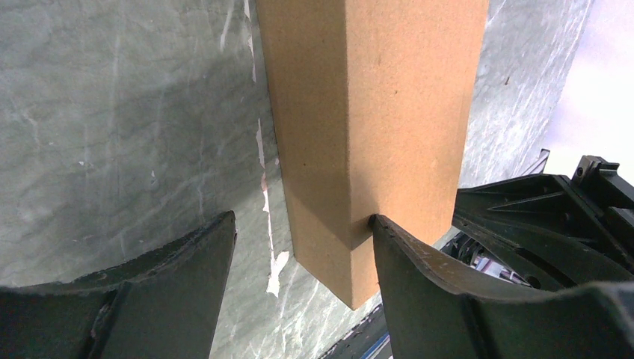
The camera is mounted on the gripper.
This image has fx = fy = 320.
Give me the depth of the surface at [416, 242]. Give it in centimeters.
10.5cm
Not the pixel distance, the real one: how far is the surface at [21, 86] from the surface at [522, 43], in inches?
15.9in
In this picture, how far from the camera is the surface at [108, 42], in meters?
0.098m
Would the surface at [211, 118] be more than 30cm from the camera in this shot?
no
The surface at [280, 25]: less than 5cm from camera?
no
